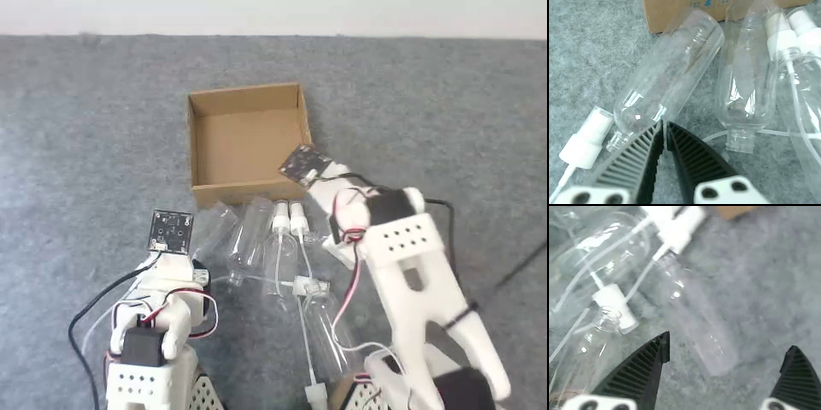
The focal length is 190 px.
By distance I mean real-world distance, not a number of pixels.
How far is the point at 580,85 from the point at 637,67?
2.08 inches

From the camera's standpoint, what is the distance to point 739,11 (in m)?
0.16

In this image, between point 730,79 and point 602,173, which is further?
point 730,79

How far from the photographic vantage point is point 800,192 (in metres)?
0.15

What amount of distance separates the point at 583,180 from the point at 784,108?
0.18m

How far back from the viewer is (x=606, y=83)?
0.567 feet

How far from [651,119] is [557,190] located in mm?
91

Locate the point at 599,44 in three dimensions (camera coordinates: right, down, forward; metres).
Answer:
(-0.082, -0.056, 0.184)

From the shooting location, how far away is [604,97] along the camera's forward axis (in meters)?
0.17

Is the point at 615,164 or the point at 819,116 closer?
the point at 615,164

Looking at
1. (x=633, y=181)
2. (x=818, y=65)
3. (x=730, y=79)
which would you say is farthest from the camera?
(x=818, y=65)

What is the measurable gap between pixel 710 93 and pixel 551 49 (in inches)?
6.16

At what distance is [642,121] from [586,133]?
0.159 ft

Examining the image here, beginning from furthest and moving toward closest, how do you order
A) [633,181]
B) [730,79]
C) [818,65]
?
[818,65] > [730,79] > [633,181]

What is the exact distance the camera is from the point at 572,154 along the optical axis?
0.509 feet

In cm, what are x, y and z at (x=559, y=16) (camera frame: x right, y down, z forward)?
(-12.7, -8.8, 19.4)

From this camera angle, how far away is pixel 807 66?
0.571 ft

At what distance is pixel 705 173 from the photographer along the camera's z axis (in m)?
0.09

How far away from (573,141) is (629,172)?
0.318ft

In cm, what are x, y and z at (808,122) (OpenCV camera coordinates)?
(10.4, 1.7, 16.1)

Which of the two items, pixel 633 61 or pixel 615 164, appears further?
pixel 633 61

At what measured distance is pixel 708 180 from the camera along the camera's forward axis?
0.08 metres

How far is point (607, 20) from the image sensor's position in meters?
0.19
